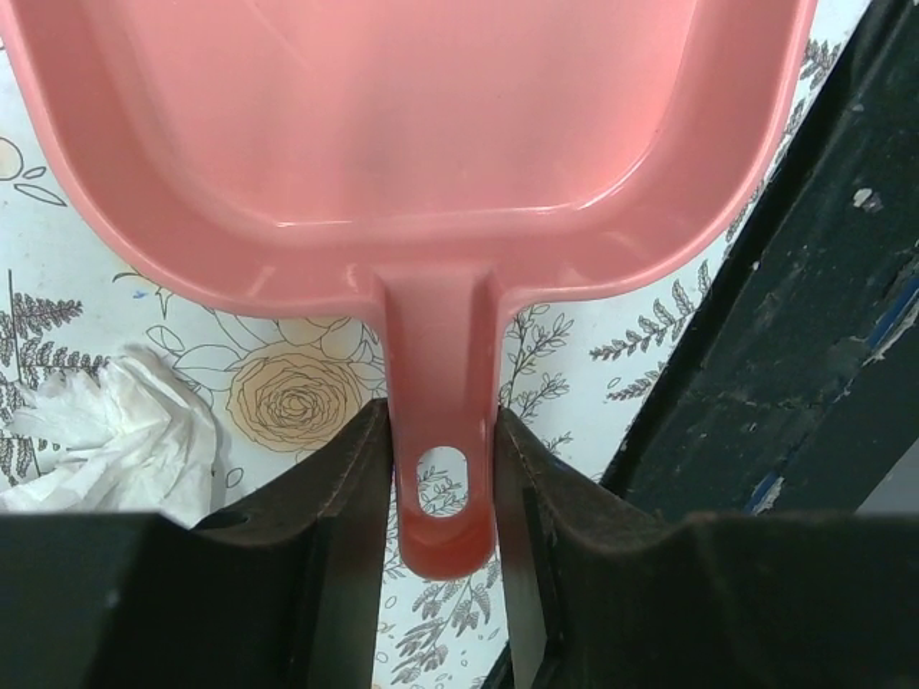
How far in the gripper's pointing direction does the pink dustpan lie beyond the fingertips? 0.035 meters
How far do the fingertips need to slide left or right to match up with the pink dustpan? left 0.007 meters
